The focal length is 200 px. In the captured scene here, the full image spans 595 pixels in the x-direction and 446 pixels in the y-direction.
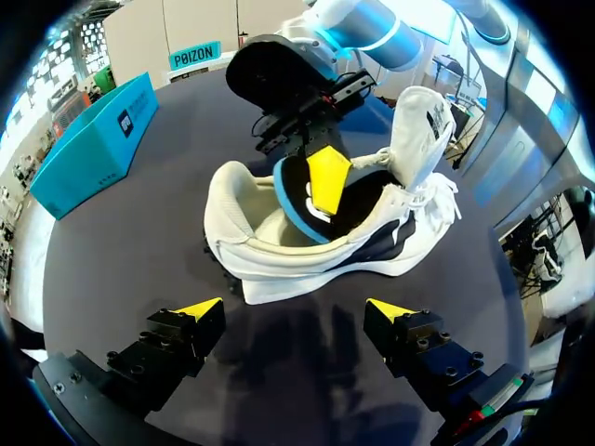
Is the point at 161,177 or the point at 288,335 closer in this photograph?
the point at 288,335

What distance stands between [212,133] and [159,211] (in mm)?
183

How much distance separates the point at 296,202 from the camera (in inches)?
4.40

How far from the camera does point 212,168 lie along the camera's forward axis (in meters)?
0.267

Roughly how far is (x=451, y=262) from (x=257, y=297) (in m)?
0.251

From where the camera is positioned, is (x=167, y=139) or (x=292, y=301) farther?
(x=167, y=139)

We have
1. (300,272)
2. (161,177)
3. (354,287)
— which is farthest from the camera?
(161,177)

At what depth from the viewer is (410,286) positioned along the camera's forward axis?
0.620 feet

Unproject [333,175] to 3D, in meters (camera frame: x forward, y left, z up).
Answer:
(0.121, -0.024, 0.034)

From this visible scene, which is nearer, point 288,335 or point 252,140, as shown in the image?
point 288,335

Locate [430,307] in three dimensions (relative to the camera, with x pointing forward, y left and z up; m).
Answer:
(0.176, -0.157, -0.093)

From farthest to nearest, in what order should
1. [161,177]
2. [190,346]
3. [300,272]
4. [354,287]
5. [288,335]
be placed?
1. [161,177]
2. [354,287]
3. [288,335]
4. [300,272]
5. [190,346]

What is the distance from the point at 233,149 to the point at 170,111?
0.319m

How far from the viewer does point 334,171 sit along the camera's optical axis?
12.1 cm

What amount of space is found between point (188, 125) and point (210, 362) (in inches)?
16.82

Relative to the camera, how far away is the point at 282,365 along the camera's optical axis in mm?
148

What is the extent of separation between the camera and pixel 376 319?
0.092 m

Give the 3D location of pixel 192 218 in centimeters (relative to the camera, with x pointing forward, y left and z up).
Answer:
(22.2, 12.9, 1.1)

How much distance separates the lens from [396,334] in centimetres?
7.0

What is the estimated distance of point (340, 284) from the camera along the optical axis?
19.1 cm

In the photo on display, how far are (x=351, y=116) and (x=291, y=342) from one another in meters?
0.422

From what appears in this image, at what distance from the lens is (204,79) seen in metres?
0.526

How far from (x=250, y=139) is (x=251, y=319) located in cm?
27.4
